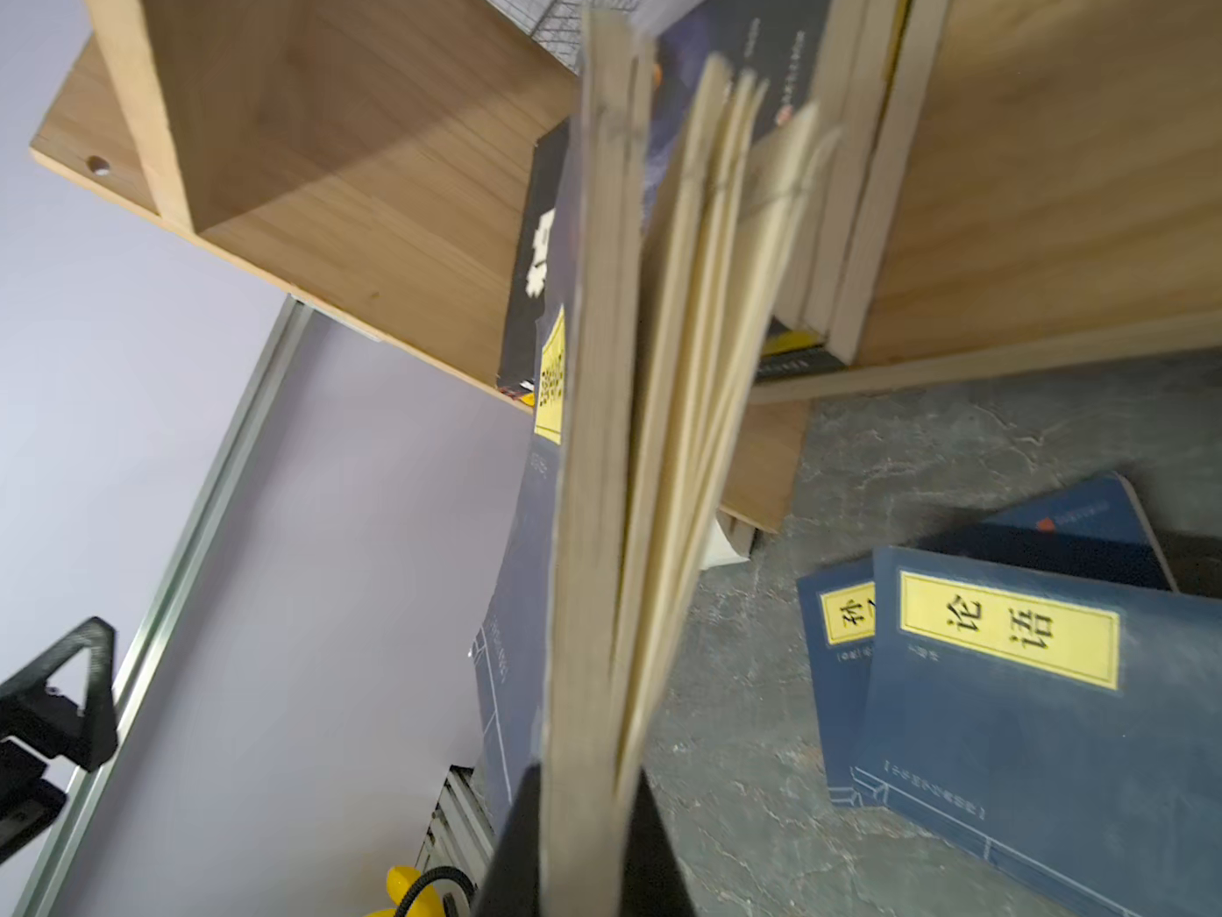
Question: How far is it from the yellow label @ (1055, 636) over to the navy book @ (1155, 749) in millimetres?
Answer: About 48 millimetres

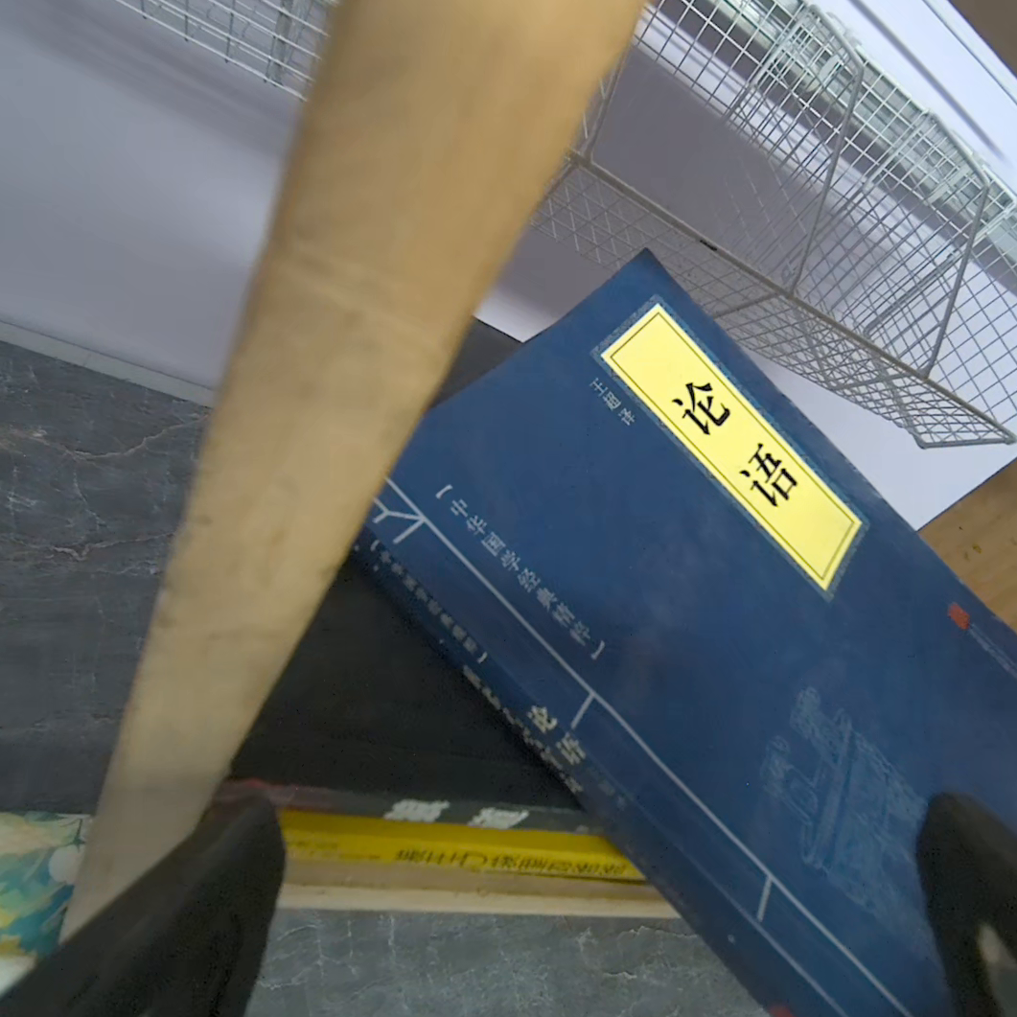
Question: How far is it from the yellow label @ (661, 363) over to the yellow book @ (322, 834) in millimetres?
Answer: About 140 millimetres

